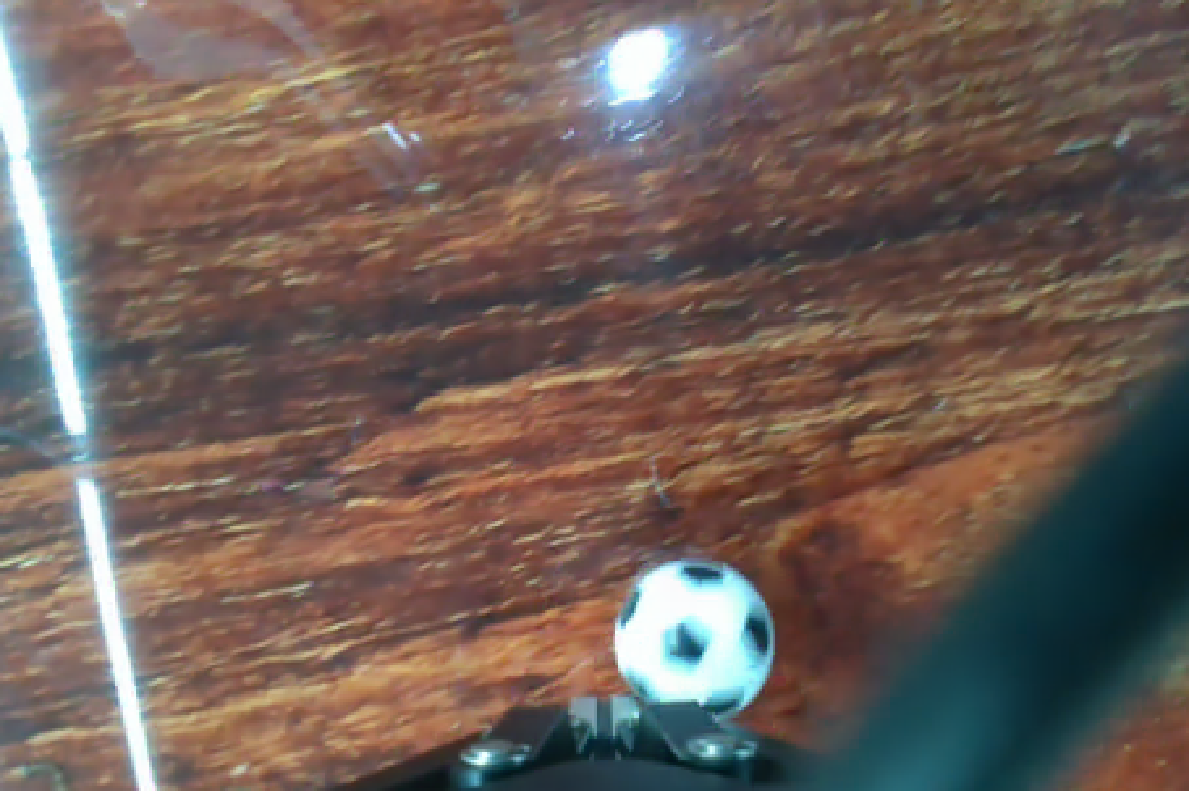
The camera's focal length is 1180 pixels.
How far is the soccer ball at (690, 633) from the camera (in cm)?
27.1
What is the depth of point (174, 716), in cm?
28.6
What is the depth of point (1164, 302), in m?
0.287
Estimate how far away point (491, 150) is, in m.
0.294
